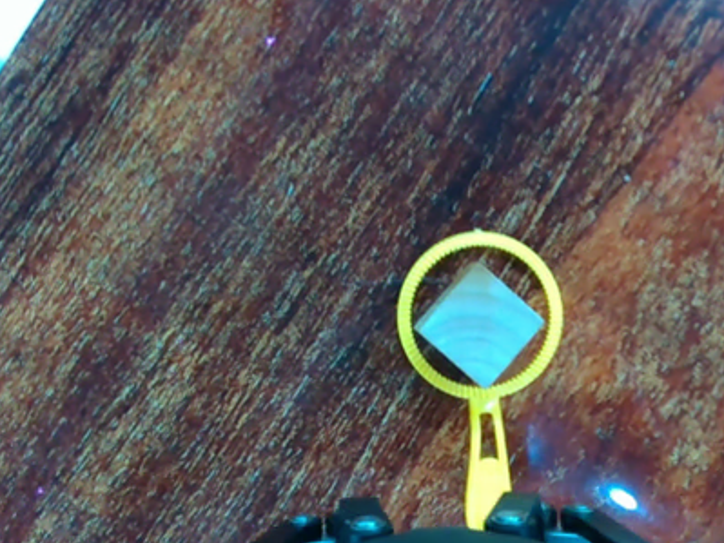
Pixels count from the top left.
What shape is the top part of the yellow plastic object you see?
It is a round, open ring.

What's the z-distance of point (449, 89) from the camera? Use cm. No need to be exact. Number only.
30

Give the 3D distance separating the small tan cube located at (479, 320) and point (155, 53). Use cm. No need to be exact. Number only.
15

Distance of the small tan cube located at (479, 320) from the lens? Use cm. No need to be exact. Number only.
26

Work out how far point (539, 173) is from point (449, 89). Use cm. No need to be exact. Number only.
4

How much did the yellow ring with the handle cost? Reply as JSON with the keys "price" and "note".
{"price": null, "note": "The price can't be told from the photo."}

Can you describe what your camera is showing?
A yellow plastic ring with a handle lies on a dark brown wood-grain surface around a small pale block, with the dark tips of a gripper at the bottom edge.

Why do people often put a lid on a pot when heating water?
A lid keeps the heat and steam in, so the water boils sooner.

